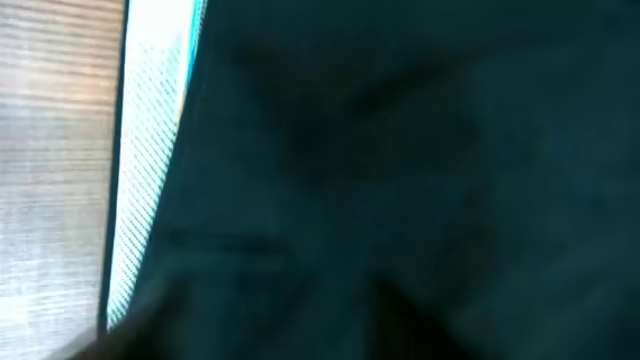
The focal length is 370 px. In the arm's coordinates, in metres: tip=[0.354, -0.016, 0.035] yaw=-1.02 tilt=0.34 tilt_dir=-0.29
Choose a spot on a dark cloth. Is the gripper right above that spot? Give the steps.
Dark cloth: at (406, 156)
Going straight down, the gripper lands at: (245, 217)
Error right in the image ≈ 0.071 m
Error up in the image ≈ 0.020 m
Image right, in the arm's axes = (cos(yaw), sin(yaw)) = (cos(-1.02), sin(-1.02)) = (0.523, -0.852)
Image up, in the arm's axes = (-sin(yaw), cos(yaw)) = (0.852, 0.523)
Move = error right · image right + error up · image up = 0.071 · (0.523, -0.852) + 0.020 · (0.852, 0.523) = (0.054, -0.050) m
Goal = tip + move = (0.354, -0.016) + (0.054, -0.050) = (0.408, -0.066) m
Length of the move = √(0.054² + (-0.050)²) = 0.074 m
Lined up (within 0.02 m)? 0.074 ≥ 0.02, so no
